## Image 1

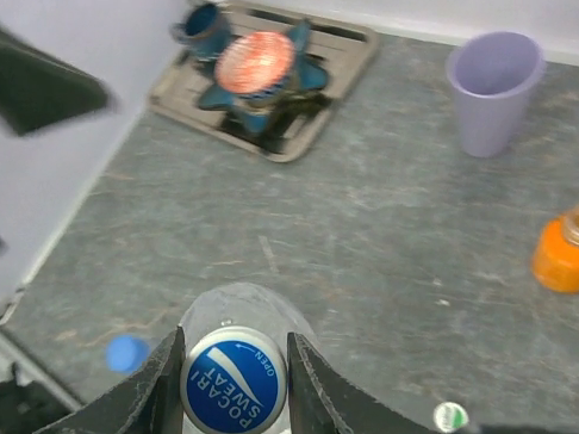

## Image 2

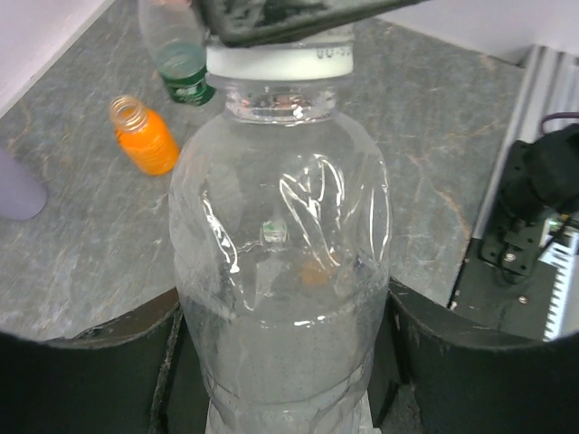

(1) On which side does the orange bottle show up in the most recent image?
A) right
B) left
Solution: B) left
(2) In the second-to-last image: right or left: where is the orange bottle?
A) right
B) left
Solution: A) right
